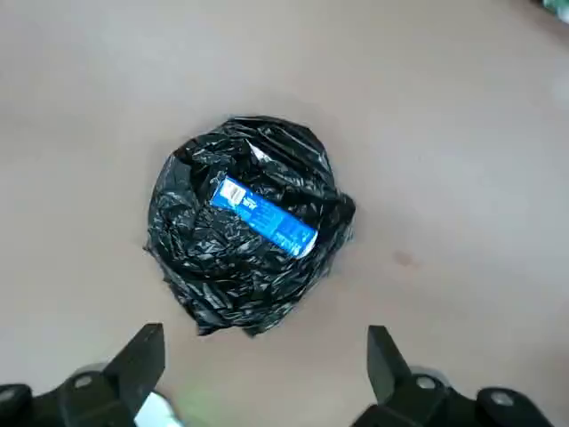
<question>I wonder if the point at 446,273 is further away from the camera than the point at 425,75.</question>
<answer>yes</answer>
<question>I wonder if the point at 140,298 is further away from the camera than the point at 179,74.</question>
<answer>yes</answer>
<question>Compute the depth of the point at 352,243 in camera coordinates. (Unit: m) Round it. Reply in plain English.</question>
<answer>Seen from the camera, the point at 352,243 lies at a depth of 0.65 m.</answer>
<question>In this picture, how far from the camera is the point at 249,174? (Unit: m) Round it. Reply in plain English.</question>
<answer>Along the camera's viewing axis, the point at 249,174 is 0.59 m out.</answer>
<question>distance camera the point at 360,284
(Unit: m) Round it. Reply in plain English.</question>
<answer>The camera sees the point at 360,284 at a depth of 0.67 m.</answer>
